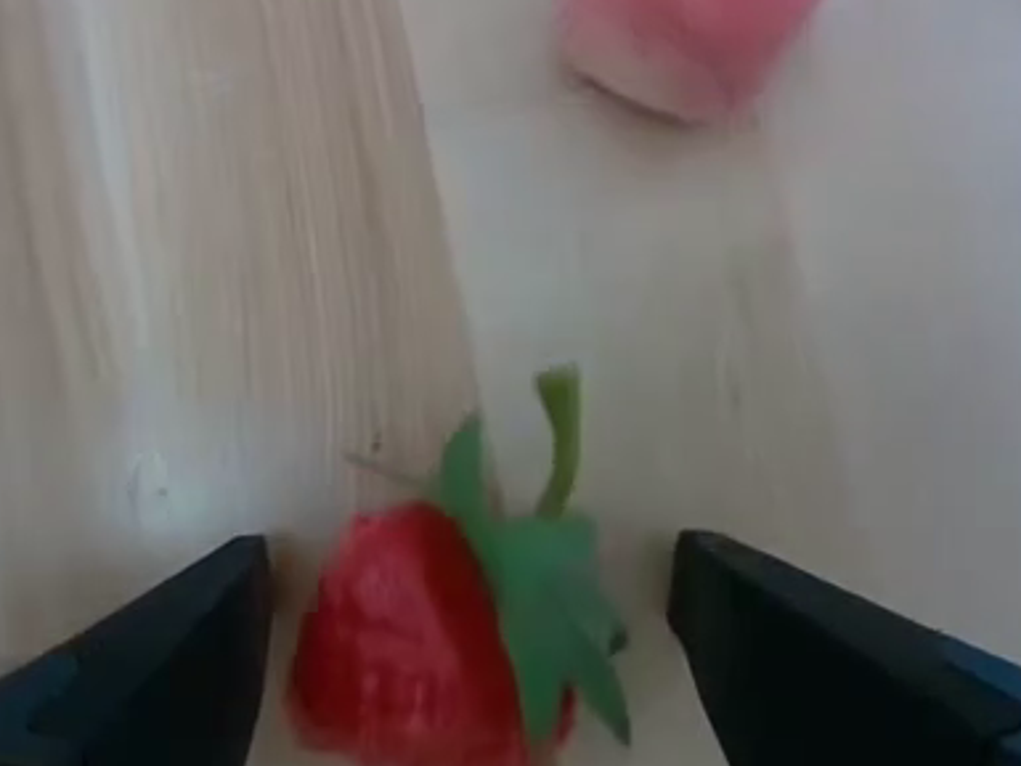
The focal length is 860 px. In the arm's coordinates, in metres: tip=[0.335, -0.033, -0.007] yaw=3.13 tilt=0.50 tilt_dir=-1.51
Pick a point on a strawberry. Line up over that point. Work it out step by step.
Strawberry: at (462, 621)
Going straight down, the gripper lands at: (469, 569)
Error right in the image ≈ -0.002 m
Error up in the image ≈ -0.005 m
Image right, in the arm's axes = (cos(yaw), sin(yaw)) = (cos(3.13), sin(3.13)) = (-1.000, 0.012)
Image up, in the arm's axes = (-sin(yaw), cos(yaw)) = (-0.012, -1.000)
Move = error right × image right + error up × image up = -0.002 × (-1.000, 0.012) + (-0.005) × (-0.012, -1.000) = (0.002, 0.005) m
Target = tip + move = (0.335, -0.033) + (0.002, 0.005) = (0.337, -0.028) m
Distance to move = √(0.002² + 0.005²) = 0.005 m
Lined up already (within 0.02 m)? 0.005 < 0.02, so yes
